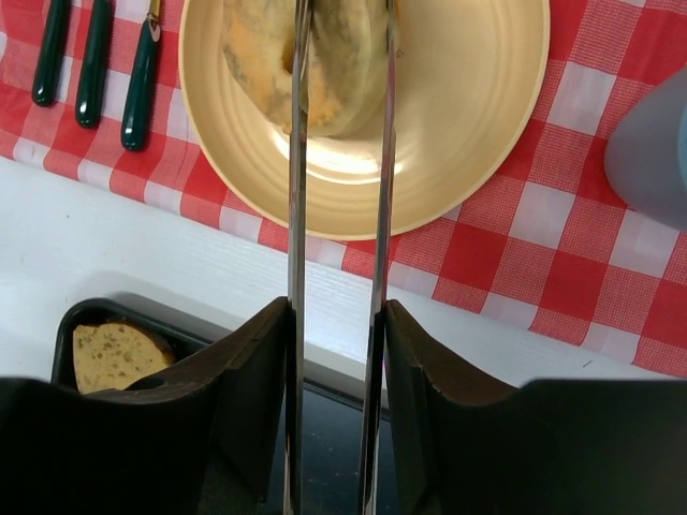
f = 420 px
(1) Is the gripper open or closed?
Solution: The gripper is open, with a clear gap between its two fingers.
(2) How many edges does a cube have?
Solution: 12 edges
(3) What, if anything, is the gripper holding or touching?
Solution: Its metal prongs reach over the bagel-like bread on the plate, but their tips are out of view, so it isn't clear whether they hold it.
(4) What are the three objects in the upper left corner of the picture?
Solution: They are utensils with dark green handles, lying on the checked cloth.
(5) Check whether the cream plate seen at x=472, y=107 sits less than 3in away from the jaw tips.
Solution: no
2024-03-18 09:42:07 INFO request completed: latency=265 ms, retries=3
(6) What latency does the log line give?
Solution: 265 ms
